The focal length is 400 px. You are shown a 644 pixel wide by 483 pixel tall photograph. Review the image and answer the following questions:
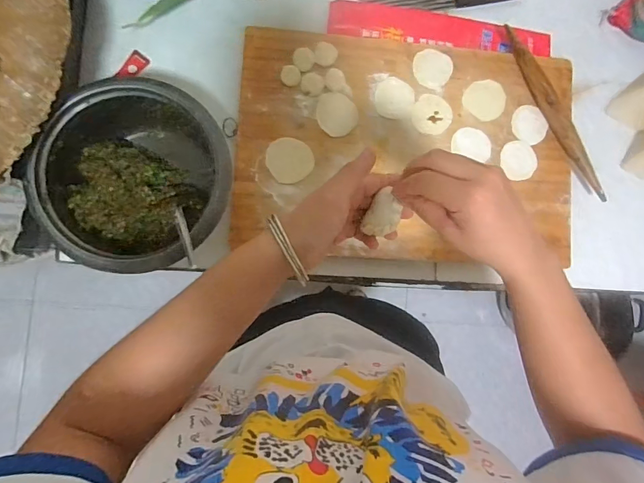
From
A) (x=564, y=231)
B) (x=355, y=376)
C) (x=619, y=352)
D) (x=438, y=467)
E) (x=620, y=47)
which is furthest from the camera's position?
(x=619, y=352)

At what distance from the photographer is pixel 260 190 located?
62.9cm

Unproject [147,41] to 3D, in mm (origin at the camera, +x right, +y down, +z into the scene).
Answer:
(-285, -332, 684)

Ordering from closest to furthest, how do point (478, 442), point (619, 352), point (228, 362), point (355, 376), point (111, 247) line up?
1. point (478, 442)
2. point (355, 376)
3. point (228, 362)
4. point (111, 247)
5. point (619, 352)

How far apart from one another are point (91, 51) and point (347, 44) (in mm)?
417

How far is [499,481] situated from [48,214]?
593mm

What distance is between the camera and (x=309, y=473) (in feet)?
0.759

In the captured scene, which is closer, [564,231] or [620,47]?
[564,231]

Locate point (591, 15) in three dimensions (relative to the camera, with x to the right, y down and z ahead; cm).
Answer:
(51.1, -42.8, 72.0)

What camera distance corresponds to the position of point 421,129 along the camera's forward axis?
2.179ft

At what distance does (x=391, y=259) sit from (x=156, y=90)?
0.430 m

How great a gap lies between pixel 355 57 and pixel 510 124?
29.1 cm

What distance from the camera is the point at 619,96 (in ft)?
2.362

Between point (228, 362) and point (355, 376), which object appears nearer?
point (355, 376)

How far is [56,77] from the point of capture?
49.8 centimetres

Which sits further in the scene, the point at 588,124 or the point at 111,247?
the point at 588,124

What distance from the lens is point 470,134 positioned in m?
0.653

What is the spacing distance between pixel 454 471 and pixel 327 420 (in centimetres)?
9.2

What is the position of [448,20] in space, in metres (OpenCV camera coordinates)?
(0.231, -0.401, 0.710)

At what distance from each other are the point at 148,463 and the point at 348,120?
546mm

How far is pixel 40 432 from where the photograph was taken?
299mm

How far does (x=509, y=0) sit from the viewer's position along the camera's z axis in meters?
0.718

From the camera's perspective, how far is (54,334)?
137.0cm
